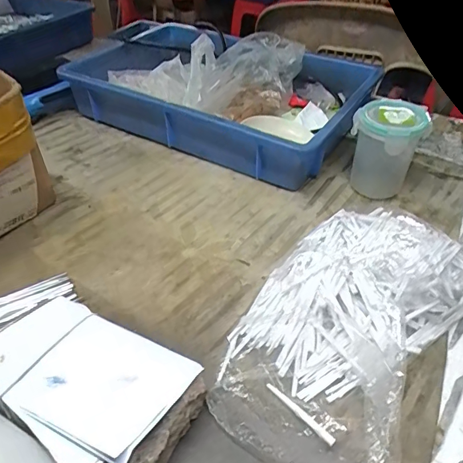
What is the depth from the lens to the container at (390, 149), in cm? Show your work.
Edges: (385, 98), (385, 199)
Real span across the view ≈ 12.7 cm
Span in pixels = 199 − 98 = 101 px
Focal length ≈ 420 px
Depth = focal length × real span / span in pixels = 420 × 12.7 / 101 = 52.8 cm
